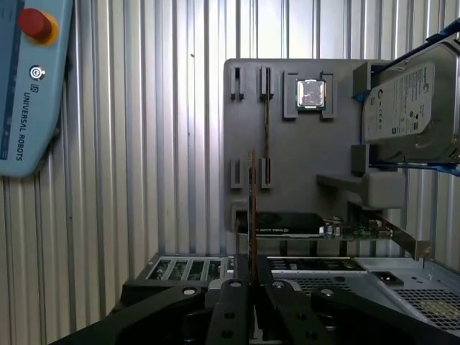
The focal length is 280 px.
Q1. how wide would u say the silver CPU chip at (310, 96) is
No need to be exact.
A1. My estimate is 3 cm.

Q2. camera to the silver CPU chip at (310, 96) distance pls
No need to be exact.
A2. Roughly 34 cm from the viewpoint.

